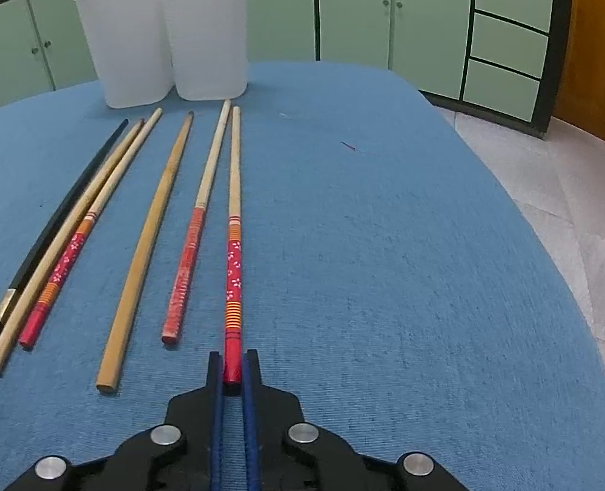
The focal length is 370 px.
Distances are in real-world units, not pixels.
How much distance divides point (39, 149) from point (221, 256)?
233 millimetres

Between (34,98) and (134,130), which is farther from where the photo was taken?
(34,98)

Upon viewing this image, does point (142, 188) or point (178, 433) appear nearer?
point (178, 433)

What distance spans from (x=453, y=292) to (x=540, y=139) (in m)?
1.851

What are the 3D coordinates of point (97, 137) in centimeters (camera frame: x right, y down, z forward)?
(-16.5, -9.3, 26.6)

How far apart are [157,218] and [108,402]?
10.0cm

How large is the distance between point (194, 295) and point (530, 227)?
19.2cm

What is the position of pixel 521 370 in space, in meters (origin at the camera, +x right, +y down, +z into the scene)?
(0.091, 0.048, 0.126)

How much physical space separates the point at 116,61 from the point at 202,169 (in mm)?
161

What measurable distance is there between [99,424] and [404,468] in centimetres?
10.0

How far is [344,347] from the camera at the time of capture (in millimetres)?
134

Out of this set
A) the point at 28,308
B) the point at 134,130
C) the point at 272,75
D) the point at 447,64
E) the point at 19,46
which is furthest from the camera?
the point at 447,64

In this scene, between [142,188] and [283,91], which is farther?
[283,91]

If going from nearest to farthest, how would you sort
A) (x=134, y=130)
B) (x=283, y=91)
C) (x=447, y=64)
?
(x=134, y=130) < (x=283, y=91) < (x=447, y=64)

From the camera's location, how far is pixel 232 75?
300 millimetres

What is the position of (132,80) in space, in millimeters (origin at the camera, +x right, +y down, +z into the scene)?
(-147, -154, 289)

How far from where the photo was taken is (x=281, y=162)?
22.8cm

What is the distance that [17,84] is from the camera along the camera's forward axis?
1083mm

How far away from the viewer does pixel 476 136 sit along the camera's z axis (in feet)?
4.715

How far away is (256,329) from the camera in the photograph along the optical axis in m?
0.139

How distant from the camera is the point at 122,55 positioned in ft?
0.884

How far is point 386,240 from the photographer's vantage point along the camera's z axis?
17.8cm

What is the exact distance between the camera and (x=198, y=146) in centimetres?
24.6
